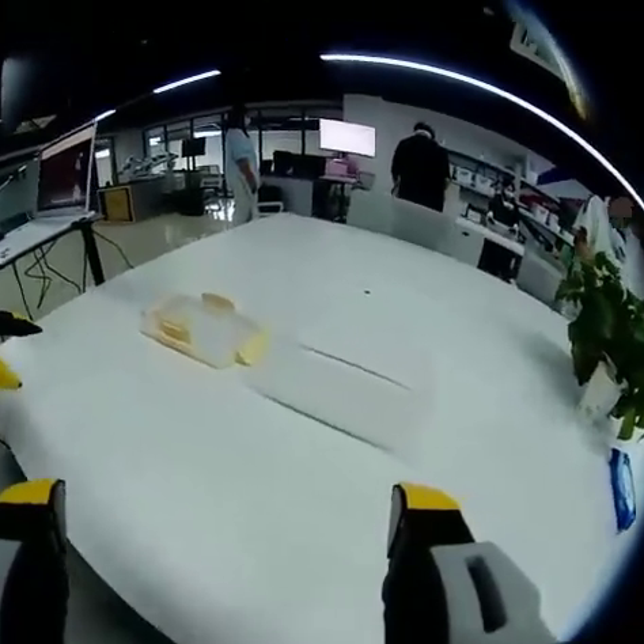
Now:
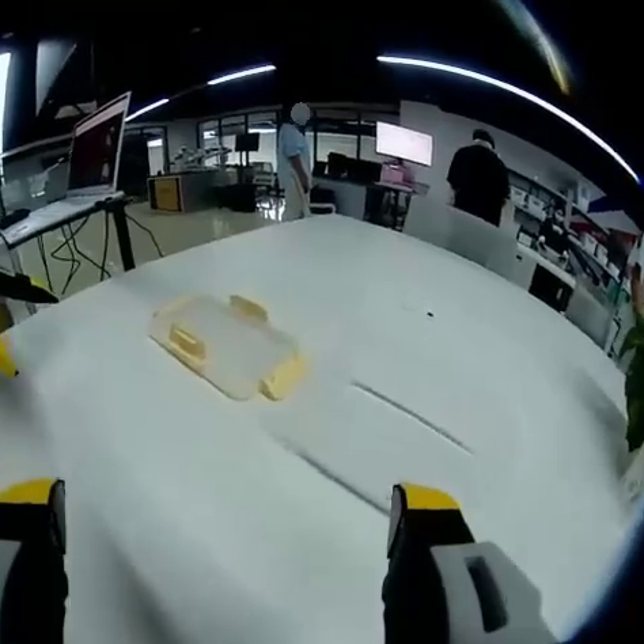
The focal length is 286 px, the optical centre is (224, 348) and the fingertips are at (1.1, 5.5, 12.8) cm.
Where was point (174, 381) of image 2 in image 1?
[165, 362]
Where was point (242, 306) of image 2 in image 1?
[213, 300]
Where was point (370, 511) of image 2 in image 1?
[339, 436]
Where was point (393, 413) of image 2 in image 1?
[343, 367]
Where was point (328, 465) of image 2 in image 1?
[296, 405]
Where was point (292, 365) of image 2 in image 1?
[259, 339]
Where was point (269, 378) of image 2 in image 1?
[242, 350]
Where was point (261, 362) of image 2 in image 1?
[234, 339]
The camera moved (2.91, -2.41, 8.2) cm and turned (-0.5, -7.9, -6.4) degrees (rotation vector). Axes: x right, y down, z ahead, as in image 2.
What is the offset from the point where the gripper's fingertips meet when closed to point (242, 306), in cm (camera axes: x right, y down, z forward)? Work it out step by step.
Same point in image 1: (213, 300)
Lens distortion: small
Without the rotation = (213, 300) rotated by (0.5, 7.9, 6.4) degrees = (258, 298)
Shift in x = 258 - 242 = 16 px
Pixels from centre = 258 - 224 = 34 px
Depth = (focal length * move right - pixels from centre * move ahead) / shift = (286 * 2.91 - 34 * 8.2) / 16 = (832.26 - 278.8) / 16 = 553.46 / 16 = 34.6 cm
Right of the camera = (x - centre x) * depth / focal length = (242 - 224) * 34.6 / 286 = 2.2 cm
Down from the camera = (y - centre y) * depth / focal length = (306 - 348) * 34.6 / 286 = -5.1 cm
From the fingertips = (right, down, depth) - fingertips = (2.2, -5.1, 34.6) - (1.1, 5.5, 12.8) = (1.1, -10.6, 21.8) cm
Between the fingers? no
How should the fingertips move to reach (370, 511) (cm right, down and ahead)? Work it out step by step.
Same point in image 1: (339, 436)
Lens distortion: too large to triangulate
Depth by eye: about 16.8 cm
Right of the camera: about 10.9 cm
Down from the camera: about 12.2 cm
From the fingertips = (right, down, depth) - fingertips = (10.9, 12.2, 16.8) - (1.1, 5.5, 12.8) = (9.8, 6.7, 4.0) cm
Between the fingers? no
